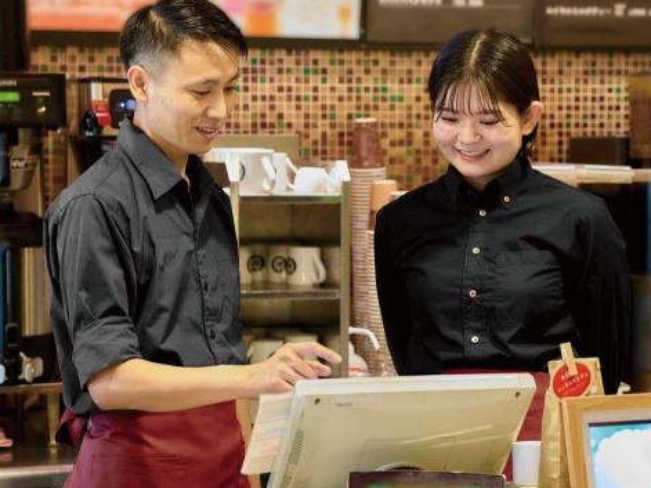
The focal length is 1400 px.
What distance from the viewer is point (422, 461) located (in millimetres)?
2134

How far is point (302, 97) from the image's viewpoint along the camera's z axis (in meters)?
4.79

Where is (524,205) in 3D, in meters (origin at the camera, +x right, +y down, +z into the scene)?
(0.40, -0.08, 2.80)

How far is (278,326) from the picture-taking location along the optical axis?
4.37 meters

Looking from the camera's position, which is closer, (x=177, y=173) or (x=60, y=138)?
(x=177, y=173)

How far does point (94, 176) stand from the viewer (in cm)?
231

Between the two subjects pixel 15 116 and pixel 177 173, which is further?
pixel 15 116

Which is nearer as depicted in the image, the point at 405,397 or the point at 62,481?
the point at 405,397

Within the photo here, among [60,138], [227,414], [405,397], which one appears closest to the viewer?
[405,397]

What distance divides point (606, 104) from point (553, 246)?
2.45 metres

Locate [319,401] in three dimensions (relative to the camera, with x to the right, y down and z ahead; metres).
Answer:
(-0.01, 0.22, 1.98)

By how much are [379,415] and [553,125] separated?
10.4 ft

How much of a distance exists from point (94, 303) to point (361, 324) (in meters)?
2.32

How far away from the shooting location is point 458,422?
2.10 m

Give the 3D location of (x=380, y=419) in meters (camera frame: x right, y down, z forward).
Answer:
(0.08, 0.26, 2.05)

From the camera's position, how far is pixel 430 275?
2.80 meters

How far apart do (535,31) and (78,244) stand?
3.08 metres

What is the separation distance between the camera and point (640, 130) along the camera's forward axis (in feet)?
15.3

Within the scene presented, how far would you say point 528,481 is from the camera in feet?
7.53

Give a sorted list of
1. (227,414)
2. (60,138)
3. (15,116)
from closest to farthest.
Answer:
(227,414), (15,116), (60,138)

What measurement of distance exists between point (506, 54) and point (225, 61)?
0.64 m

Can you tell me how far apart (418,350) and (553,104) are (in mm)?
2393

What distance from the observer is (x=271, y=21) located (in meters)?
4.73
